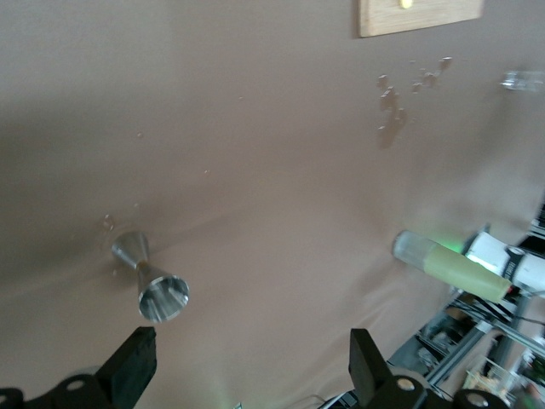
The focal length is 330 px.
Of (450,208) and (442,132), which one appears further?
(450,208)

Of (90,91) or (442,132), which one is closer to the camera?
(90,91)

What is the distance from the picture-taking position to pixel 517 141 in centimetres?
103.9

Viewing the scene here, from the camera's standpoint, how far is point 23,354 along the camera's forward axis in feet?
1.16

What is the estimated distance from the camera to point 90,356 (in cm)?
40.3

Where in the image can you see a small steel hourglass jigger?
(152, 277)

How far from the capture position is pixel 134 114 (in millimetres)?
339

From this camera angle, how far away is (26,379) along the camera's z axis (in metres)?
0.37

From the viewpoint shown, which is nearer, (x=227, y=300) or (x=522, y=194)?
(x=227, y=300)

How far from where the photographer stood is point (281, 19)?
40.1cm

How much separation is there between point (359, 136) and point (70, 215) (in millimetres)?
442

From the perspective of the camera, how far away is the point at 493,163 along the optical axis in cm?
98.2

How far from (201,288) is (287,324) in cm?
22.8

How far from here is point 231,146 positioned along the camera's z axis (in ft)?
1.38

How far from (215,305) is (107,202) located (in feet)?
0.76

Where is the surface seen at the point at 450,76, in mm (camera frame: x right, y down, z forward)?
(360, -271, 672)

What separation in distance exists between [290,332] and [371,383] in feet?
1.84

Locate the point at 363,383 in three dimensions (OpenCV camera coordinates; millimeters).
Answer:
(34, 67, 126)
